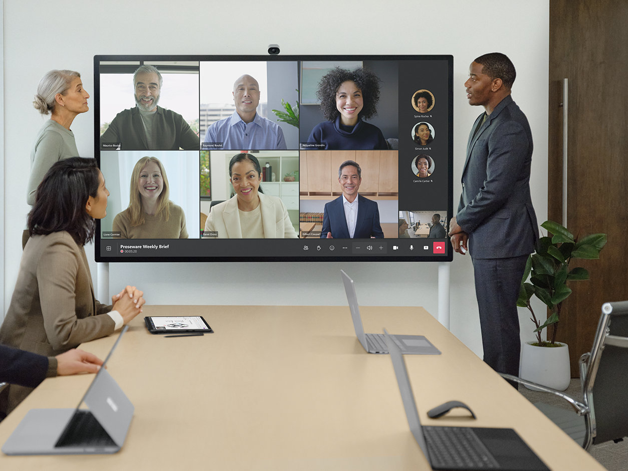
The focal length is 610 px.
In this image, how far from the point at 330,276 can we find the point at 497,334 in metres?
1.23

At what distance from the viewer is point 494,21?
14.0 ft

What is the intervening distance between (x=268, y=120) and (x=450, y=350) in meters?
2.28

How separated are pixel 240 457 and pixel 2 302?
3.62 m

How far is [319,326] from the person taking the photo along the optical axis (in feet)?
8.21

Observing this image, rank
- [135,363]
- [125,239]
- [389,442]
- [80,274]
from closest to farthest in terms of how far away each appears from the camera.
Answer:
1. [389,442]
2. [135,363]
3. [80,274]
4. [125,239]

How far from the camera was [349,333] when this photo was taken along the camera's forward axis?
2.37m

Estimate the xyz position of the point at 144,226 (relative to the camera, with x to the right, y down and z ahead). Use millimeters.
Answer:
(-1094, -56, 3898)

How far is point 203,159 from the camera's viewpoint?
3923 millimetres

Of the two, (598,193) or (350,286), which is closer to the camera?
(350,286)

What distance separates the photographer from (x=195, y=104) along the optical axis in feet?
12.8

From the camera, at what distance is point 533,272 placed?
12.4 feet

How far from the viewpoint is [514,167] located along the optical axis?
3477mm

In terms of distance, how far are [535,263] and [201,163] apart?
215cm

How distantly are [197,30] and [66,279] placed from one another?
261 centimetres

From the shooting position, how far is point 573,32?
4.25 meters

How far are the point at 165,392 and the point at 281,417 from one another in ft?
1.15

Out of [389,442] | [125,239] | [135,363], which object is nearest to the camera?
[389,442]

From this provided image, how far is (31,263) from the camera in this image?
7.09ft

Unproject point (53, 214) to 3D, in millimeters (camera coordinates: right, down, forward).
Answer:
(-980, -80, 2261)

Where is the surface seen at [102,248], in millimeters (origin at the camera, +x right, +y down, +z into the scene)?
(-1359, 82, 3876)

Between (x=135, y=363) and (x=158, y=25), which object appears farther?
(x=158, y=25)
